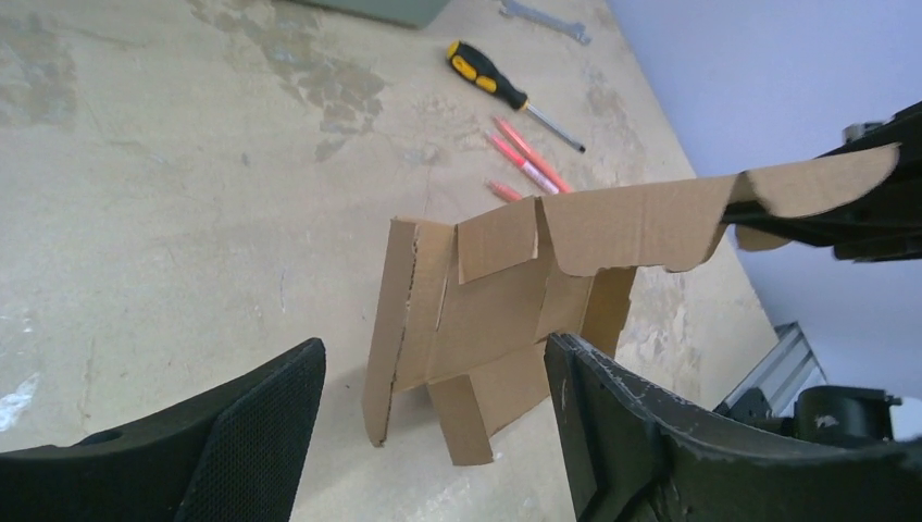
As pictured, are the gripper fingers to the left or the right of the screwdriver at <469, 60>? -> Left
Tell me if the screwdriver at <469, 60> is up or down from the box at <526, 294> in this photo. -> Up
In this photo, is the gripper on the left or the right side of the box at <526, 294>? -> Left
